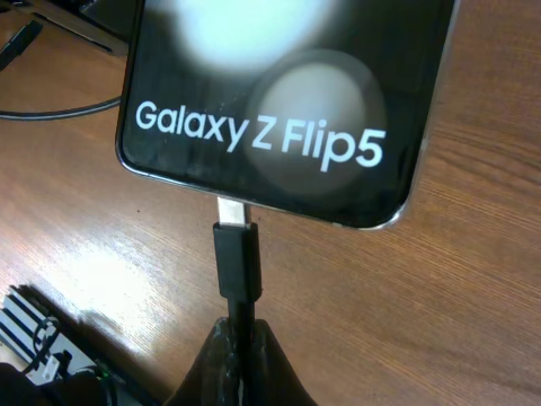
| depth to point x=417, y=374 (inches) | 12.0 |
| point x=237, y=331 distance from lens (inches) | 3.4 |
| excess range of point x=46, y=347 relative to point x=470, y=252 (inches) | 3.9 |
